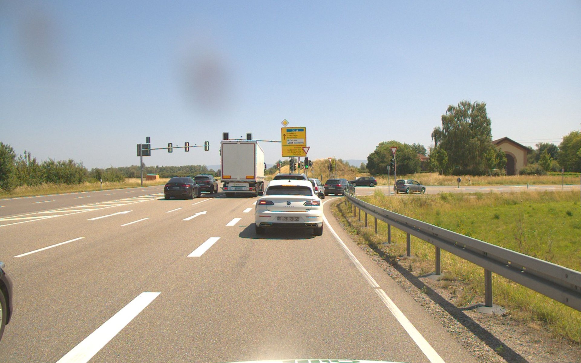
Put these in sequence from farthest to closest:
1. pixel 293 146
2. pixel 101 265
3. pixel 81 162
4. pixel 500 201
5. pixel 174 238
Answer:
1. pixel 81 162
2. pixel 293 146
3. pixel 500 201
4. pixel 174 238
5. pixel 101 265

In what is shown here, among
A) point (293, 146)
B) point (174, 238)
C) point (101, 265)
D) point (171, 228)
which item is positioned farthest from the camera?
point (293, 146)

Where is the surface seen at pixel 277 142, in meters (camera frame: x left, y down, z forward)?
(1.91, -3.64, 52.17)

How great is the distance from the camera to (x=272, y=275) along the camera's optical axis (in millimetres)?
7661

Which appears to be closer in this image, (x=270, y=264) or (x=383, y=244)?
(x=270, y=264)

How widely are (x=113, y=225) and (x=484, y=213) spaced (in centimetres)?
3283

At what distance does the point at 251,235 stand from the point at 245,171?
2245 cm

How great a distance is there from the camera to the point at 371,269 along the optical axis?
8.16 meters

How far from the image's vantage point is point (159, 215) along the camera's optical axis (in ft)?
62.8

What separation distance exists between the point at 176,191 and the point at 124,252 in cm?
2215

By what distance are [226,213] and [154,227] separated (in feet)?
18.6

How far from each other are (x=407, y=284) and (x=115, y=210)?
17895mm

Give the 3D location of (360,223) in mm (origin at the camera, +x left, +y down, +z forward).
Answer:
(-2255, 1467, 16900)

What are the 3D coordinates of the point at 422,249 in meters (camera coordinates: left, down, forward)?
(-2.63, 1.39, 10.08)

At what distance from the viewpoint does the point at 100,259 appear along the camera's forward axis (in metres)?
9.01

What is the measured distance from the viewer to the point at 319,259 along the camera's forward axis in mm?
9088

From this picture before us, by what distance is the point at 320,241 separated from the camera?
38.9 ft

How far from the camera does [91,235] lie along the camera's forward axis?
41.9 ft

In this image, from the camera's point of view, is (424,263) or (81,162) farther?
(81,162)

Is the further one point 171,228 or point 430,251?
point 171,228

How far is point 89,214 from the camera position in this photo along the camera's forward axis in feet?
66.1

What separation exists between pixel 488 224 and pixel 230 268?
27227 mm

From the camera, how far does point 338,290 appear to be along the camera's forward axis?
6.63 metres
